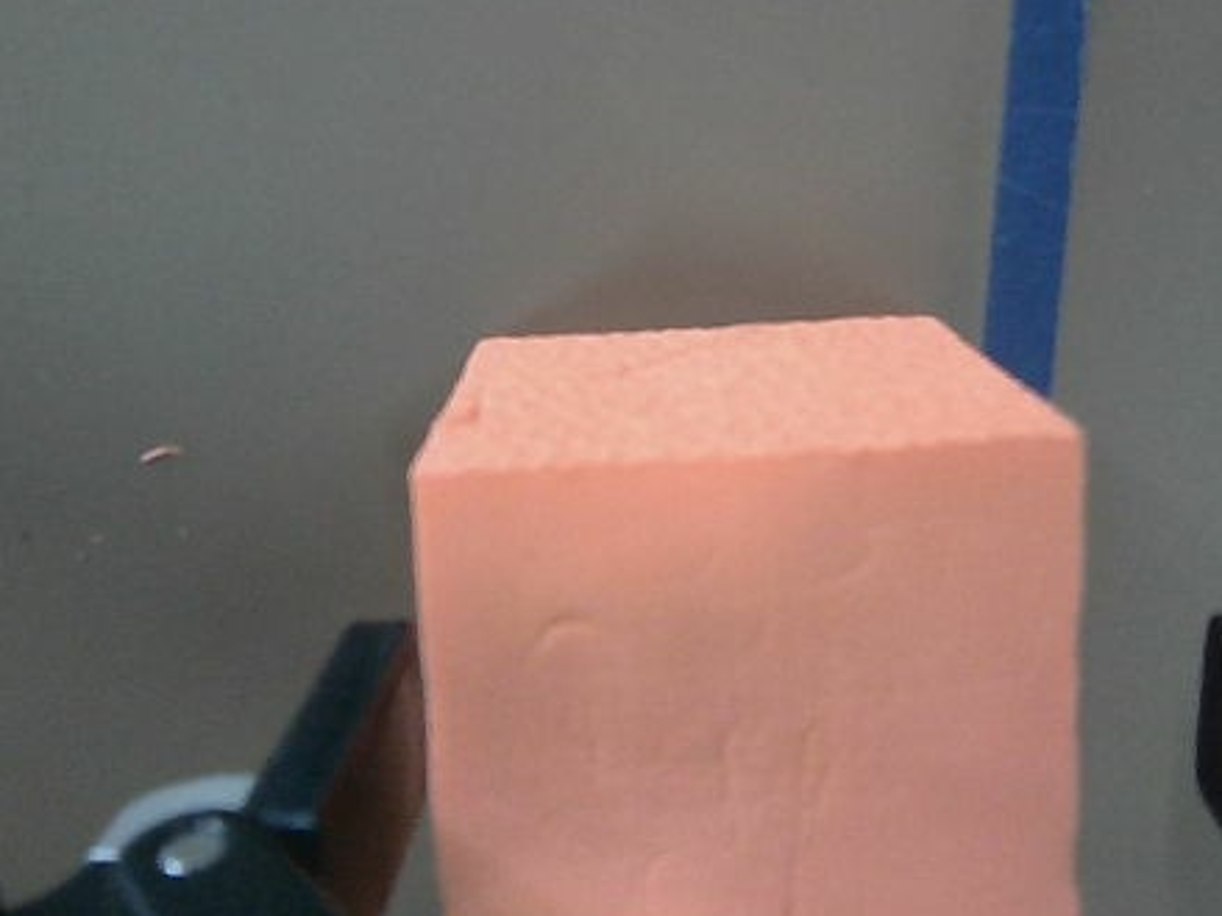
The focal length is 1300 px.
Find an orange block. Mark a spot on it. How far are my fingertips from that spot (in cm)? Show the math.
Where the fingertips would meet: pixel (806, 656), depth ≈ 15.9 cm
Orange block: pixel (750, 574), depth ≈ 11.1 cm
Forward = object depth − fingertip depth = 11.1 − 15.9 = -4.8 cm
Right of the fingertips ≈ -0.8 cm
Down from the fingertips ≈ -1.9 cm
Straight-line distance = √(forward² + right² + down²) = √((-4.8)² + (-0.8)² + (-1.9)²) = 5.2 cm
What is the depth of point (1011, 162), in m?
0.167
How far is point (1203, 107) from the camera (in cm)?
16.7
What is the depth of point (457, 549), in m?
0.108
